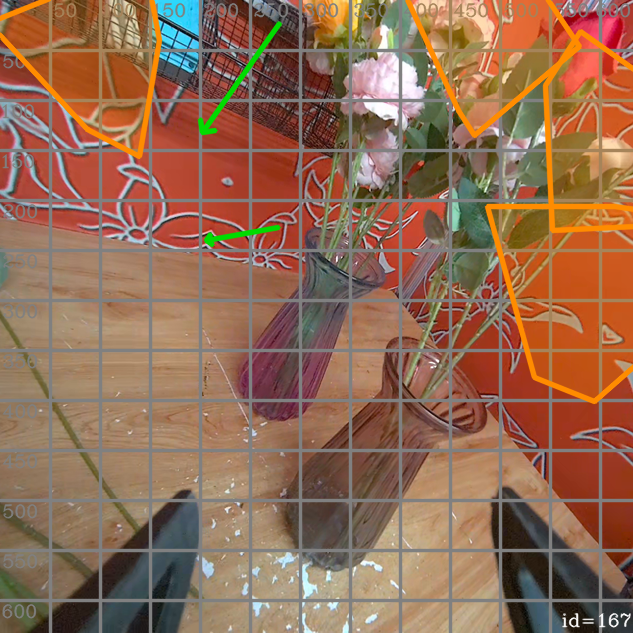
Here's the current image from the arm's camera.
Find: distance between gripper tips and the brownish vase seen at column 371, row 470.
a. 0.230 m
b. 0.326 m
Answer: a
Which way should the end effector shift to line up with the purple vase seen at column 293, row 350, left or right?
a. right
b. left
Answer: b
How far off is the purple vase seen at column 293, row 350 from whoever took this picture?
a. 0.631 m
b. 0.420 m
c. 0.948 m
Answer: b
